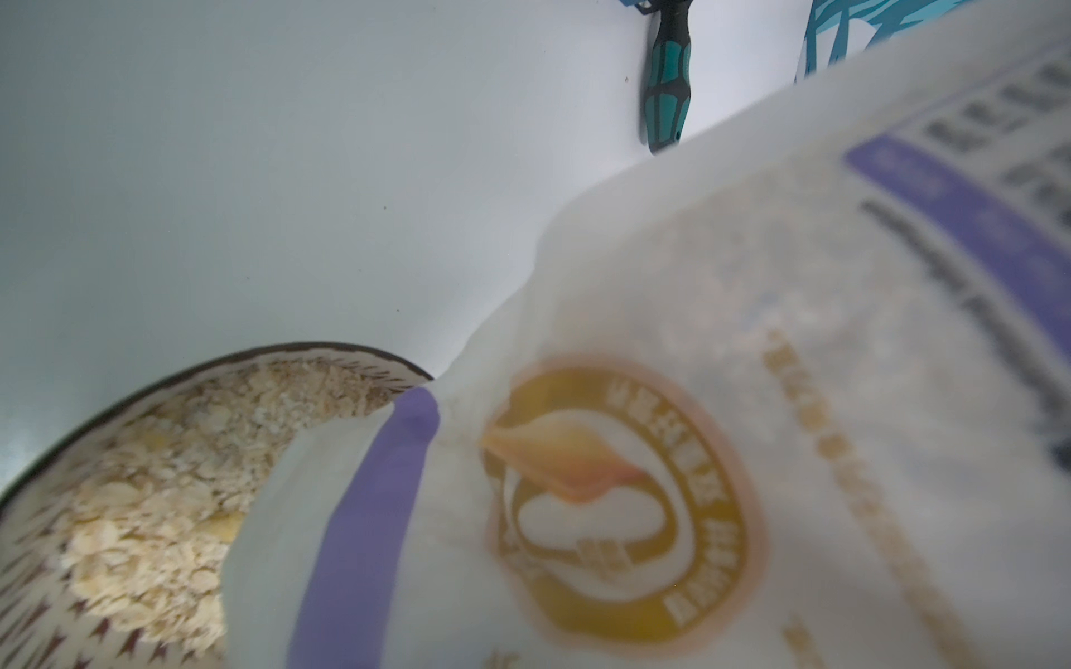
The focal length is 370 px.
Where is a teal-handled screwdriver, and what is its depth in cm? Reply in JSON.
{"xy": [664, 98], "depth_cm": 25.2}
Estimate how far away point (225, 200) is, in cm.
11.6
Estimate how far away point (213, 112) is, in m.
0.110
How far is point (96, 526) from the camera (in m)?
0.093
